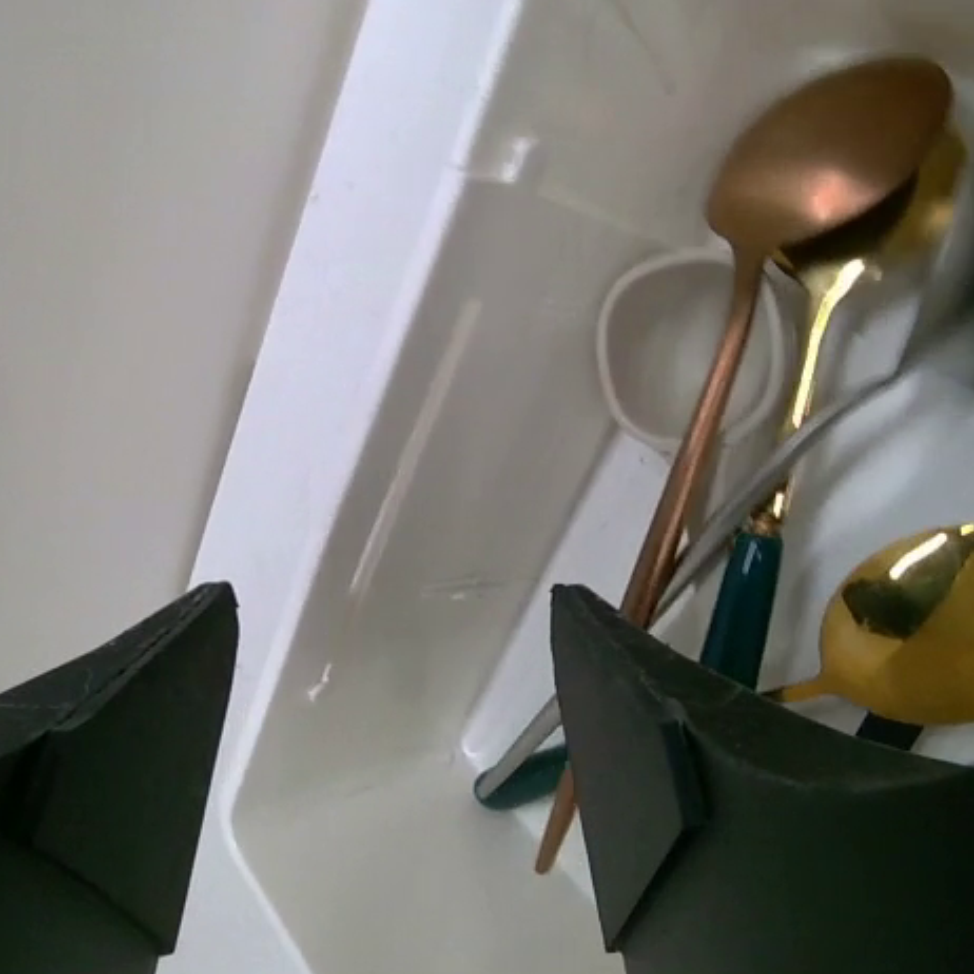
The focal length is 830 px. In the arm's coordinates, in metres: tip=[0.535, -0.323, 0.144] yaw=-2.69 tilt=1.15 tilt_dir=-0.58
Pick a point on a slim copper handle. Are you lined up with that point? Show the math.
Slim copper handle: pixel (654, 568)
Going straight down, the gripper lands at: (646, 577)
Offset right in the image ≈ 0.002 m
Offset up in the image ≈ 0.002 m
Image right, in the arm's axes = (cos(yaw), sin(yaw)) = (cos(-2.69), sin(-2.69)) = (-0.900, -0.436)
Image up, in the arm's axes = (-sin(yaw), cos(yaw)) = (0.436, -0.900)
Move = offset right · image right + offset up · image up = 0.002 · (-0.900, -0.436) + 0.002 · (0.436, -0.900) = (-0.001, -0.003) m
Goal = tip + move = (0.535, -0.323) + (-0.001, -0.003) = (0.534, -0.326) m
Distance to move = √((-0.001)² + (-0.003)²) = 0.003 m
Lined up (within 0.02 m)? 0.003 < 0.02, so yes
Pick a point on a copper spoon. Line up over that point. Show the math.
Copper spoon: pixel (850, 135)
Going straight down, the gripper lands at: (646, 577)
Offset right in the image ≈ 0.051 m
Offset up in the image ≈ 0.090 m
Image right, in the arm's axes = (cos(yaw), sin(yaw)) = (cos(-2.69), sin(-2.69)) = (-0.900, -0.436)
Image up, in the arm's axes = (-sin(yaw), cos(yaw)) = (0.436, -0.900)
Move = offset right · image right + offset up · image up = 0.051 · (-0.900, -0.436) + 0.090 · (0.436, -0.900) = (-0.007, -0.103) m
Goal = tip + move = (0.535, -0.323) + (-0.007, -0.103) = (0.528, -0.426) m
Distance to move = √((-0.007)² + (-0.103)²) = 0.103 m
Lined up already (within 0.02 m)? 0.103 ≥ 0.02, so no
